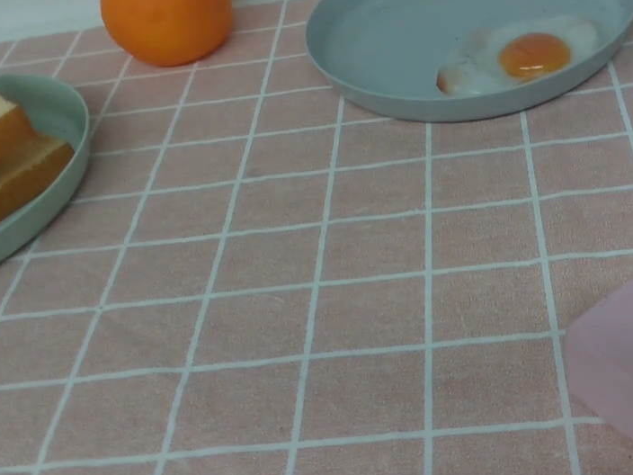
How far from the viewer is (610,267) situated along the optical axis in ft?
1.022

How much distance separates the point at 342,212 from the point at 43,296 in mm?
139

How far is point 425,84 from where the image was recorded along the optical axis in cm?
43.7

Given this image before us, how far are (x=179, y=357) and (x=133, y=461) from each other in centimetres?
4.8

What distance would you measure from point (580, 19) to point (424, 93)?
0.318 ft

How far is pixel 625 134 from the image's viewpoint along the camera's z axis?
371 mm

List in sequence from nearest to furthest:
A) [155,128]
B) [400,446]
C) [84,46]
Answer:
[400,446] → [155,128] → [84,46]

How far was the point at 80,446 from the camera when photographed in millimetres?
311

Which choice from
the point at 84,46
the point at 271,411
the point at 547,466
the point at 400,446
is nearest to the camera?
the point at 547,466

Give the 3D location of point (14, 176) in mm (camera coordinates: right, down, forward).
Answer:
(-148, -30, 427)

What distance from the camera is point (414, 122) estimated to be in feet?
1.373

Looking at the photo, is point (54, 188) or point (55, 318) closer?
point (55, 318)

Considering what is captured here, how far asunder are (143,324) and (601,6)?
0.999 ft

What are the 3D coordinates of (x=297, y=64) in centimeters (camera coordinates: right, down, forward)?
(-1.1, -10.2, 49.2)

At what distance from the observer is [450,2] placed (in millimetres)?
499

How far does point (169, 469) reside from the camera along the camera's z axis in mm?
293

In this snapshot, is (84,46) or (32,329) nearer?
(32,329)

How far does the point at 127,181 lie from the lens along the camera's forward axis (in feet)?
1.435

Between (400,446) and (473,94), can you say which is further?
(473,94)

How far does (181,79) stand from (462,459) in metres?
0.322

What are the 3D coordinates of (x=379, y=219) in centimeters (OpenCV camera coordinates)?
(2.9, -0.8, 36.8)

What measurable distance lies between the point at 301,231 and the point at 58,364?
116mm

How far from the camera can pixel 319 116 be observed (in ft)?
1.454
